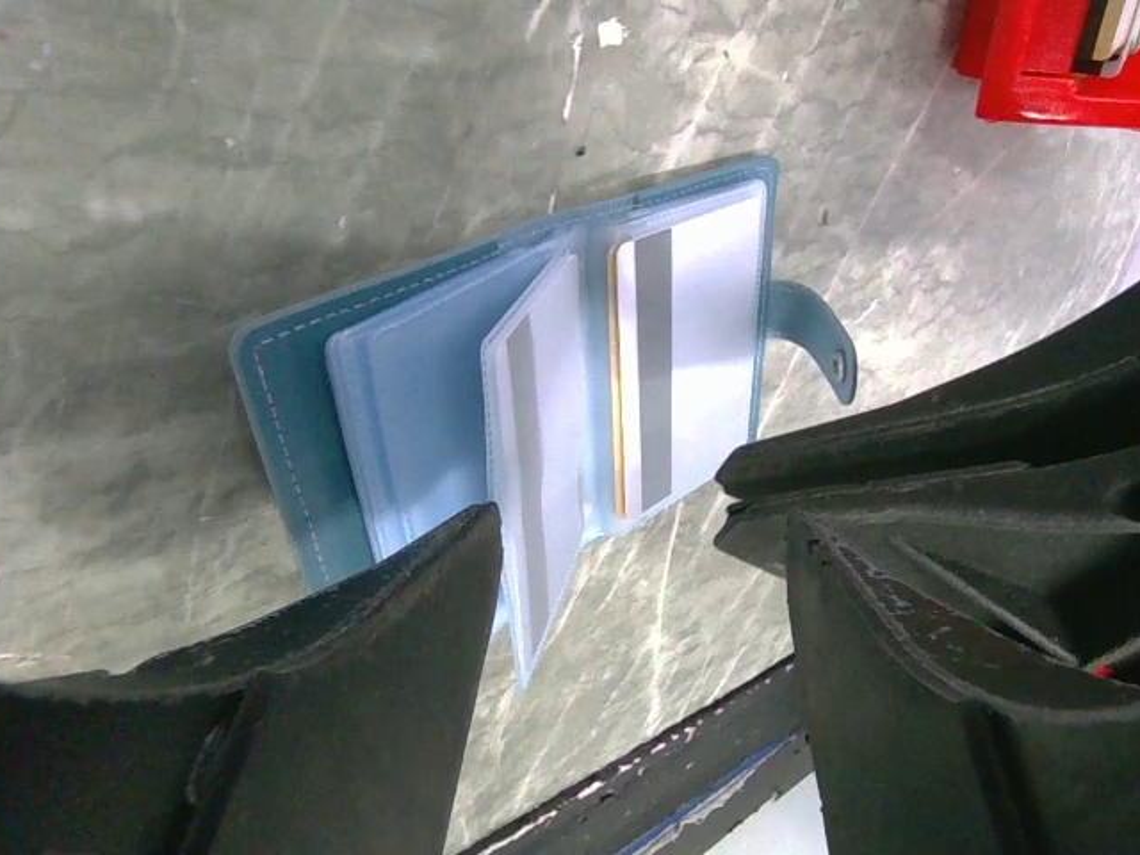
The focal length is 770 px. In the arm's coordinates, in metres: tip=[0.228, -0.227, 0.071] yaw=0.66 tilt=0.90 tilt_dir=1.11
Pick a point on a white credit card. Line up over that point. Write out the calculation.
White credit card: at (683, 271)
Spot straight below the gripper: (529, 457)
Offset right in the picture ≈ 0.063 m
Offset up in the picture ≈ 0.024 m
Picture right, in the arm's axes = (cos(yaw), sin(yaw)) = (cos(0.66), sin(0.66)) = (0.790, 0.613)
Picture up, in the arm's axes = (-sin(yaw), cos(yaw)) = (-0.613, 0.790)
Move = offset right * picture right + offset up * picture up = 0.063 * (0.790, 0.613) + 0.024 * (-0.613, 0.790) = (0.035, 0.058) m
Target = tip + move = (0.228, -0.227) + (0.035, 0.058) = (0.263, -0.169) m
Length of the move = sqrt(0.035^2 + 0.058^2) = 0.068 m
Lined up before the move (within 0.02 m)? 0.068 >= 0.02, so no
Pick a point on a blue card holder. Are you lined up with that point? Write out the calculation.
Blue card holder: at (526, 374)
Spot straight below the gripper: (529, 457)
Offset right in the picture ≈ 0.003 m
Offset up in the picture ≈ 0.018 m
Picture right, in the arm's axes = (cos(yaw), sin(yaw)) = (cos(0.66), sin(0.66)) = (0.790, 0.613)
Picture up, in the arm's axes = (-sin(yaw), cos(yaw)) = (-0.613, 0.790)
Move = offset right * picture right + offset up * picture up = 0.003 * (0.790, 0.613) + 0.018 * (-0.613, 0.790) = (-0.009, 0.016) m
Target = tip + move = (0.228, -0.227) + (-0.009, 0.016) = (0.219, -0.211) m
Length of the move = sqrt((-0.009)^2 + 0.016^2) = 0.018 m
Lined up (within 0.02 m)? 0.018 < 0.02, so yes
